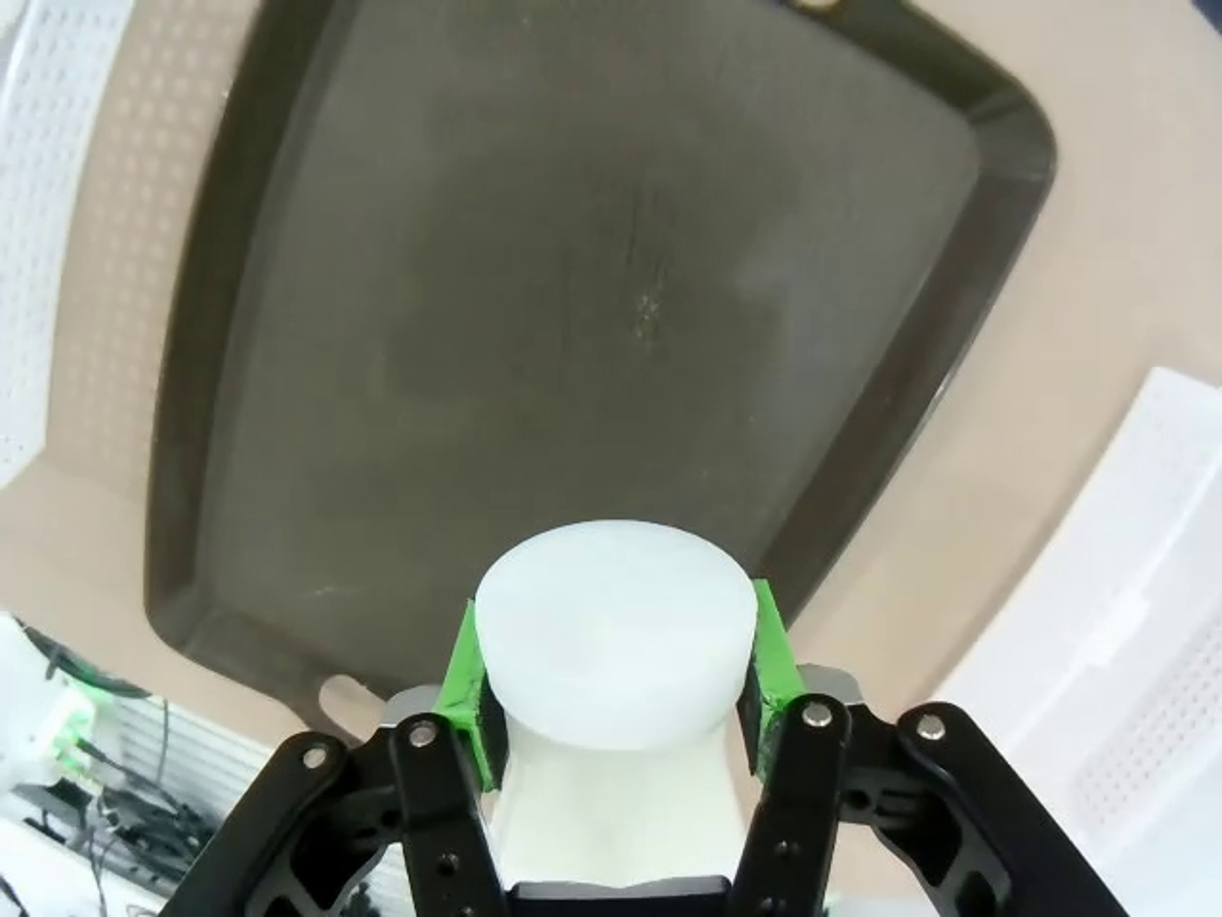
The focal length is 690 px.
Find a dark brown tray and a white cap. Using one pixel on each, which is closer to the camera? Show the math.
Dark brown tray: at (537, 266), depth ≈ 24.8 cm
White cap: at (613, 625), depth ≈ 11.8 cm
Comparison: 11.8 < 24.8
Closer: white cap
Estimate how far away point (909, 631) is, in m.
0.335
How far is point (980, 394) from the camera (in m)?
0.275
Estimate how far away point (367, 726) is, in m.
0.333
